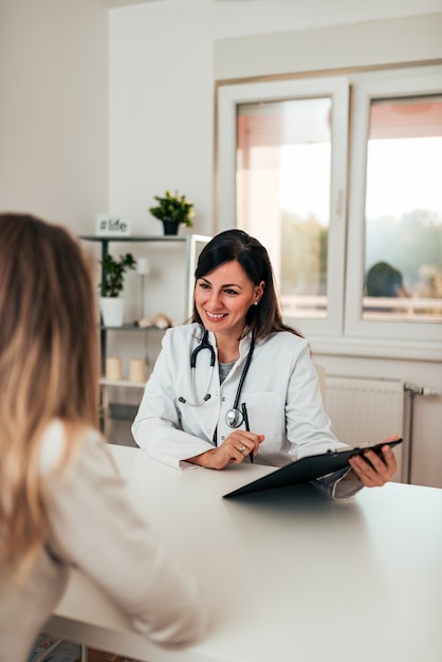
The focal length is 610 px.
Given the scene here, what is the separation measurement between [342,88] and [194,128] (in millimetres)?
781

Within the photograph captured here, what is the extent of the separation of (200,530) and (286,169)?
2416 mm

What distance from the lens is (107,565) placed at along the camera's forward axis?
0.63 metres

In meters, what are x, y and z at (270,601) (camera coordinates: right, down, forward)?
(0.07, 0.38, 0.85)

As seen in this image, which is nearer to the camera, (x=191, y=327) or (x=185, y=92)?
(x=191, y=327)

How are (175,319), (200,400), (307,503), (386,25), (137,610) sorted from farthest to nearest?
1. (175,319)
2. (386,25)
3. (200,400)
4. (307,503)
5. (137,610)

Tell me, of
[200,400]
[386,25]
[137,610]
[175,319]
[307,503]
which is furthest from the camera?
[175,319]

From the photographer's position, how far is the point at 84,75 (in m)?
3.15

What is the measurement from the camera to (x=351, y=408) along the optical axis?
289cm

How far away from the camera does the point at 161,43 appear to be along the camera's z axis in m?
3.23

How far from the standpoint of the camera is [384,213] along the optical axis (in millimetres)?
3014

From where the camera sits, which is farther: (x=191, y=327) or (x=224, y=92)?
(x=224, y=92)

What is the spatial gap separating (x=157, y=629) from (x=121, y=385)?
8.41 ft

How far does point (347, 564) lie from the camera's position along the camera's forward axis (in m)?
0.98

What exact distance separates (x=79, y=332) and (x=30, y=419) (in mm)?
109

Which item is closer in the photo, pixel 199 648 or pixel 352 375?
pixel 199 648

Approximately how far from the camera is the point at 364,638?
2.53 ft

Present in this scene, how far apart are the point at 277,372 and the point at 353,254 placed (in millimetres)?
1452

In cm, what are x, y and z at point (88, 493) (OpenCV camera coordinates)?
(-13, 16, 61)

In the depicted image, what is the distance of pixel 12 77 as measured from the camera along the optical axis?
264 centimetres

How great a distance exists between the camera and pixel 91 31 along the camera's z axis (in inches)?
126

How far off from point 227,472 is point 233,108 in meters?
2.24

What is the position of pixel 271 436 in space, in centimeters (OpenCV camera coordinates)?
(14, 30, 173)
